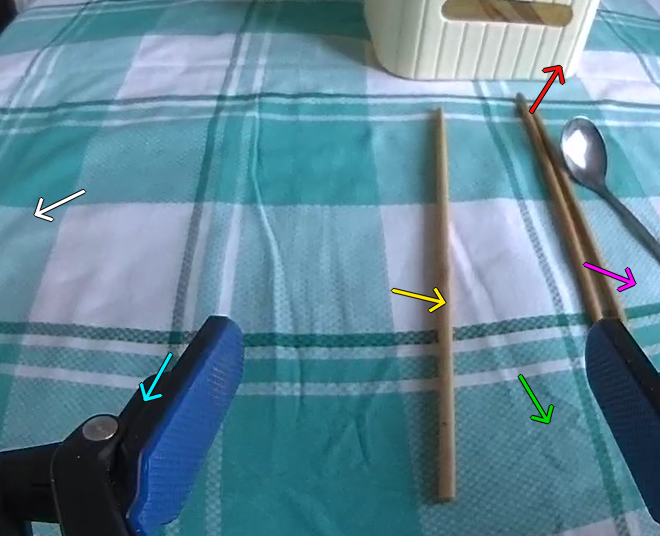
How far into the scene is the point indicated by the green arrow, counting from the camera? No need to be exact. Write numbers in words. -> nineteen centimetres
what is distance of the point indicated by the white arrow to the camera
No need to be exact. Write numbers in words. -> twenty-six centimetres
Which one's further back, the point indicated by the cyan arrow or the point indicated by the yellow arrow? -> the point indicated by the yellow arrow
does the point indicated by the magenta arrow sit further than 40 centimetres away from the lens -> no
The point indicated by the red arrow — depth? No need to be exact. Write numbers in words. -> thirty-three centimetres
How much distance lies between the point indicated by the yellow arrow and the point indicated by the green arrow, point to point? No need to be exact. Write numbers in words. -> seven centimetres
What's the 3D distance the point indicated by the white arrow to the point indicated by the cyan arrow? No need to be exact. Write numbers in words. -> twenty-two centimetres
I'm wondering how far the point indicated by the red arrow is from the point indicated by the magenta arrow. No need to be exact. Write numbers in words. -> nineteen centimetres
